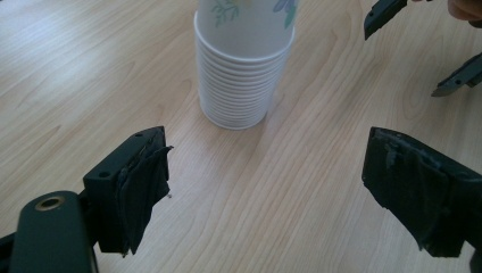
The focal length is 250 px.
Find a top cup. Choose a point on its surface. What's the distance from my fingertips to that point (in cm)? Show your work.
Where the fingertips would meet: pixel (262, 141), depth ≈ 11.2 cm
Top cup: pixel (244, 26), depth ≈ 14.4 cm
Ahead = object depth - fingertip depth = 14.4 - 11.2 = 3.2 cm
Right of the fingertips ≈ -0.7 cm
Down from the fingertips ≈ -6.6 cm
Total distance = sqrt(ahead^2 + right^2 + down^2) = sqrt(3.2^2 + (-0.7)^2 + (-6.6)^2) = 7.4 cm
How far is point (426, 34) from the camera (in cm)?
34.7
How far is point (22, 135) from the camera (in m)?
0.221
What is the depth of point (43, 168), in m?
0.209
